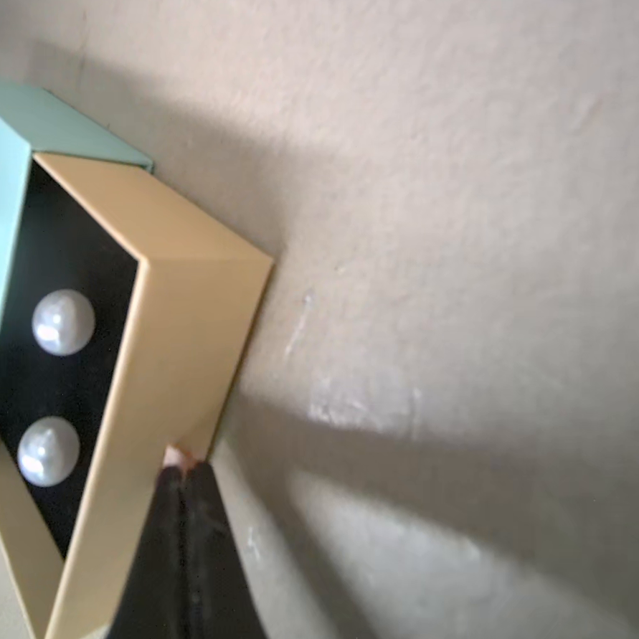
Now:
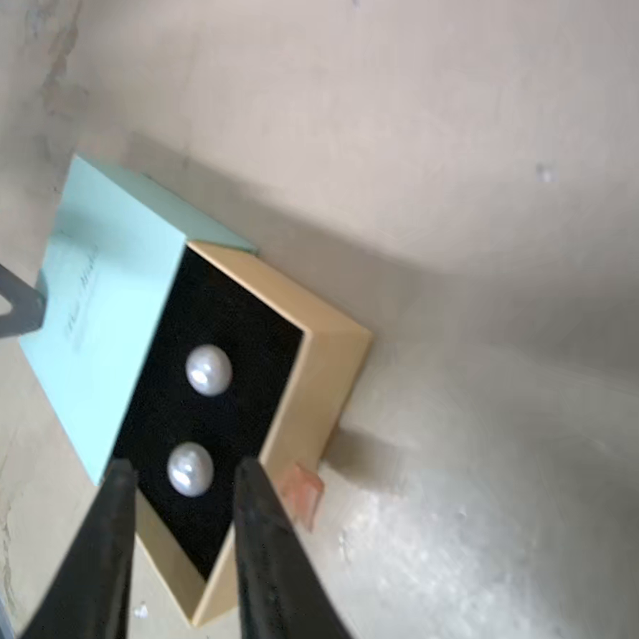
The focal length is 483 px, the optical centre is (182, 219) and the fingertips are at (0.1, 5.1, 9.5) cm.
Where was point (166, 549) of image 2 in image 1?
[33, 549]
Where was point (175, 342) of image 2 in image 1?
[29, 290]
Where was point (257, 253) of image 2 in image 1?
[152, 167]
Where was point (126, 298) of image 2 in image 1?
out of view
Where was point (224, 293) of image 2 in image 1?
[77, 219]
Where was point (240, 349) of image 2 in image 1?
[107, 292]
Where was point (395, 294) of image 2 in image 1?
[306, 199]
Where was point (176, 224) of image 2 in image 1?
[28, 136]
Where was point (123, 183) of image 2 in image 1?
out of view
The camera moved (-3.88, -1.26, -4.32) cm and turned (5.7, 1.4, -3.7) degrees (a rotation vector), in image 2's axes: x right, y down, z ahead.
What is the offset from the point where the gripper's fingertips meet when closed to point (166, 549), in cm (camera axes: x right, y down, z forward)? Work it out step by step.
Same point in image 1: (33, 549)
Lens distortion: small
Corrected for the turn = (33, 549) rotated by (-5.7, -1.4, 3.7) degrees = (-17, 616)
Shift in x = -17 - 166 = -183 px
Pixels from centre = -17 - 182 = -199 px
Depth = (focal length × move right - pixels from centre × move ahead) / shift = (483 × (-3.88) - (-199) × (-4.32)) / (-183) = (-1874.04 - 859.68) / (-183) = -2733.72 / (-183) = 14.9 cm
Right of the camera ≈ -0.5 cm
Down from the camera ≈ 9.5 cm
From the fingertips = (right, down, depth) - fingertips = (-0.5, 9.5, 14.9) - (0.1, 5.1, 9.5) = (-0.6, 4.4, 5.4) cm
Is that point where the fingertips would close? no
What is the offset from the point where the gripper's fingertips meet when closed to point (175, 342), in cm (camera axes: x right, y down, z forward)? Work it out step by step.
Same point in image 1: (29, 290)
Lens distortion: small
Corrected for the turn = (29, 290) rotated by (-5.7, -1.4, 3.7) degrees = (7, 330)
Shift in x = 7 - 175 = -168 px
Pixels from centre = 7 - 182 = -175 px
Depth = (focal length × move right - pixels from centre × move ahead) / shift = (483 × (-3.88) - (-175) × (-4.32)) / (-168) = (-1874.04 - 756) / (-168) = -2630.04 / (-168) = 15.7 cm
Right of the camera ≈ -0.2 cm
Down from the camera ≈ 3.8 cm
From the fingertips = (right, down, depth) - fingertips = (-0.2, 3.8, 15.7) - (0.1, 5.1, 9.5) = (-0.3, -1.3, 6.2) cm
Is that point where the fingertips would close? no
